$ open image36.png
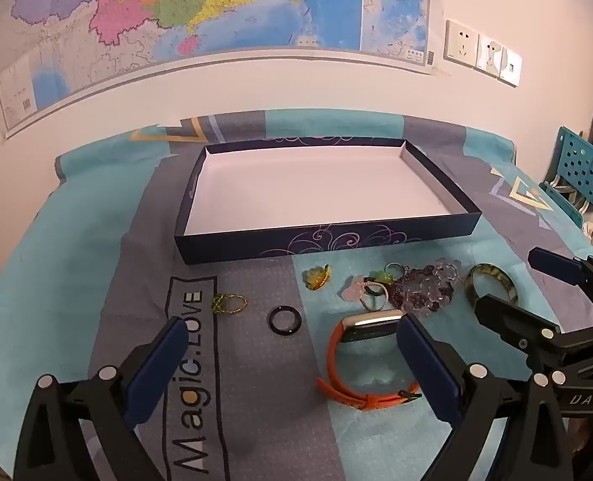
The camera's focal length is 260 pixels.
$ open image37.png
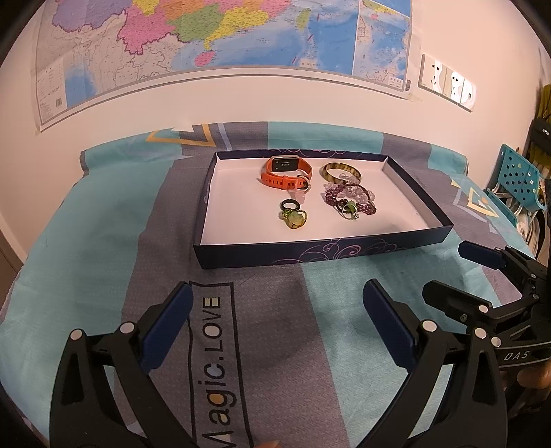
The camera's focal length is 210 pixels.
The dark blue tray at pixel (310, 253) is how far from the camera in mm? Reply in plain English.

Maybe 182 mm.

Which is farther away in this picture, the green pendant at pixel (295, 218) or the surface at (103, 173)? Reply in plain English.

Probably the surface at (103, 173).

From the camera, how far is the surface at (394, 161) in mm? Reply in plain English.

The surface at (394, 161) sits about 314 mm away.

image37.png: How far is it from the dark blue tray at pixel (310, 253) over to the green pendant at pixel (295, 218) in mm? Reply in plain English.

I'd say 51 mm.

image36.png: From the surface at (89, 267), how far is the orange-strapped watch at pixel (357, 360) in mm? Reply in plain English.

Approximately 252 mm.

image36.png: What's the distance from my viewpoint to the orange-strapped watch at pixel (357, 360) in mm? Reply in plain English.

Around 150 mm.

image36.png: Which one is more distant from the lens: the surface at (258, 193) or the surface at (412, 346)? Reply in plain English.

The farther one is the surface at (258, 193).

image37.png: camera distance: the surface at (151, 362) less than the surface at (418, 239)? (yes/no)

Yes.

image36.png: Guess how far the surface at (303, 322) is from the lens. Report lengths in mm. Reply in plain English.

It's roughly 172 mm from the lens.

